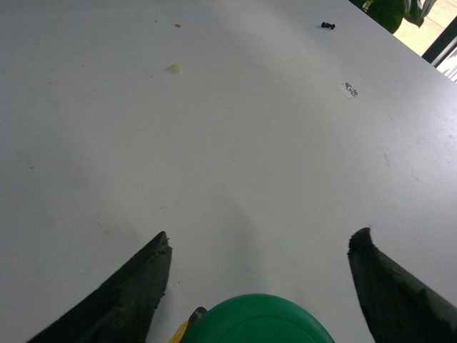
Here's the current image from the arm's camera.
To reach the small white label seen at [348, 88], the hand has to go right.
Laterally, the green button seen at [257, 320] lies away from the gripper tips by 0.2 cm left.
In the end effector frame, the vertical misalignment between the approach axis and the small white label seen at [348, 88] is 0.7 cm up.
